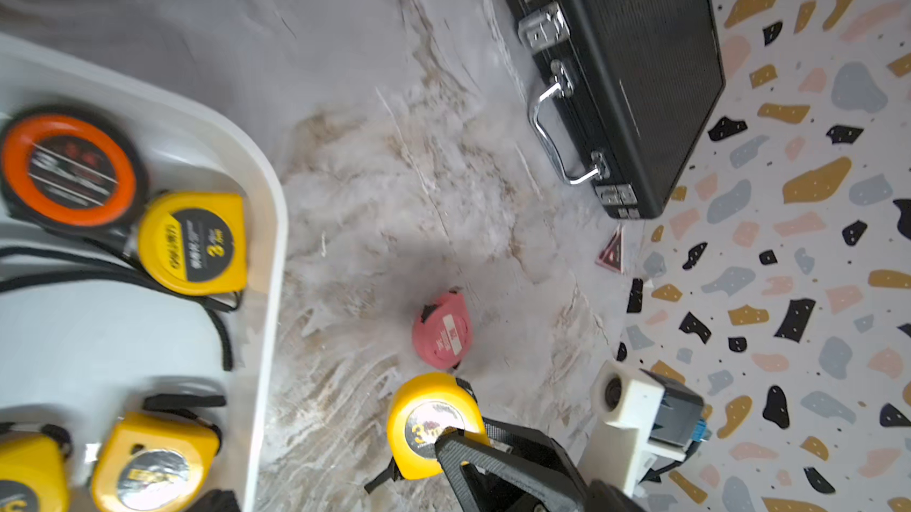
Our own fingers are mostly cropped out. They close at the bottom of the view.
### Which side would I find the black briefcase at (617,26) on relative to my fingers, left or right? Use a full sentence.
In this image, the black briefcase at (617,26) sits on the gripper's right.

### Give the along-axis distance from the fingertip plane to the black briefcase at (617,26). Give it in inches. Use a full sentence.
To be level with the black briefcase at (617,26), the gripper must still advance 13 inches.

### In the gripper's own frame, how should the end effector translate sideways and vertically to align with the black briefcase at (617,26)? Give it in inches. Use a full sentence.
The in-plane displacement from the gripper axis to the black briefcase at (617,26) amounts to 7 inches right and 6 inches up.

